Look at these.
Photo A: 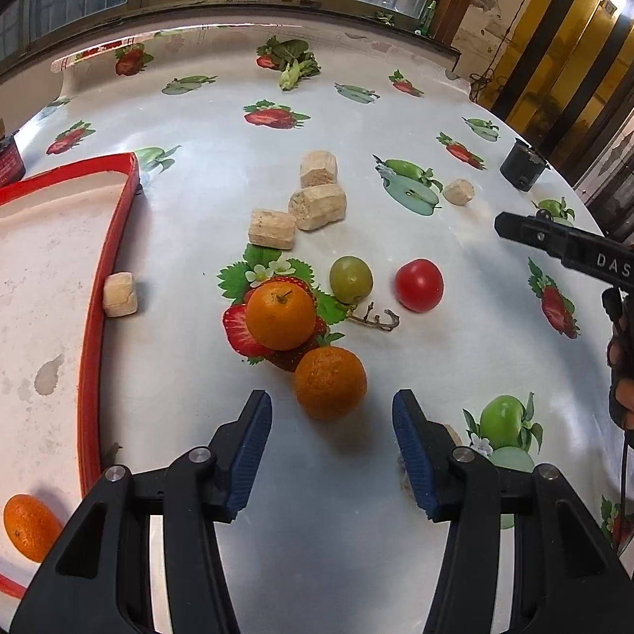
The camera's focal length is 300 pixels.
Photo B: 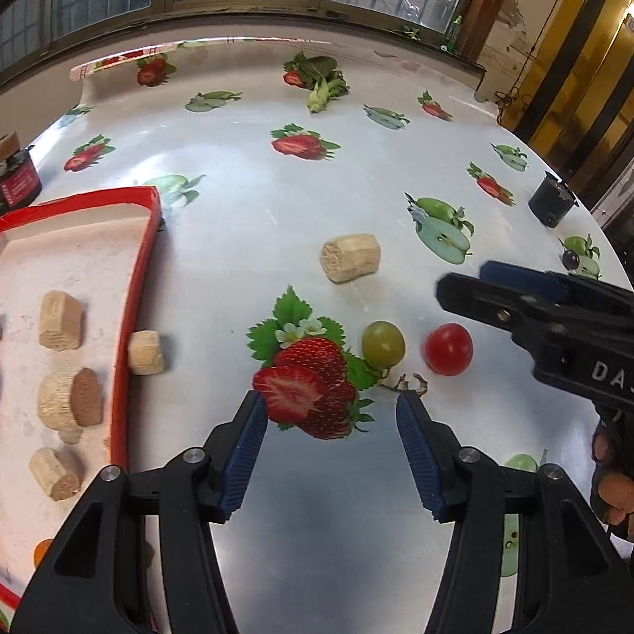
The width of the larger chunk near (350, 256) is 3 cm.
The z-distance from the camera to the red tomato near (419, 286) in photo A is 17 cm.
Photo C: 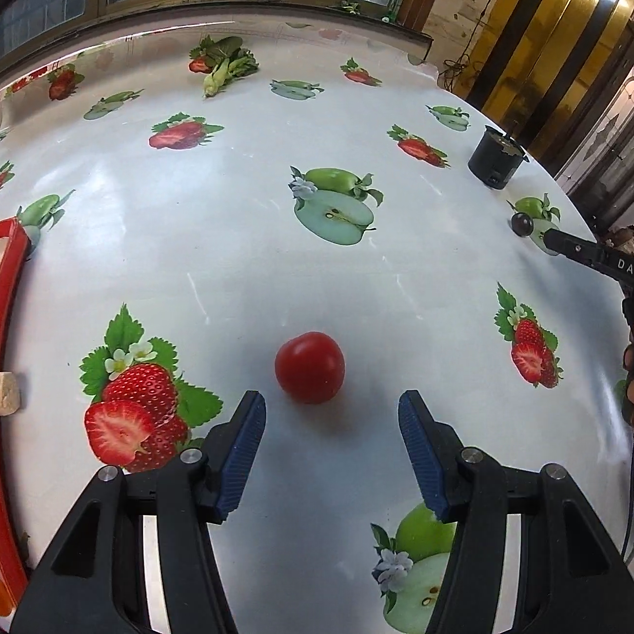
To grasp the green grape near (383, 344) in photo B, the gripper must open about 3 cm.
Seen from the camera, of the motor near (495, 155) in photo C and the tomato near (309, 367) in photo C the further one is the motor.
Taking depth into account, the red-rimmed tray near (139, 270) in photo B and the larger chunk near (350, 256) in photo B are 13 cm apart.
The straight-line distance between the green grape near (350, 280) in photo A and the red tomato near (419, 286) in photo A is 4 cm.
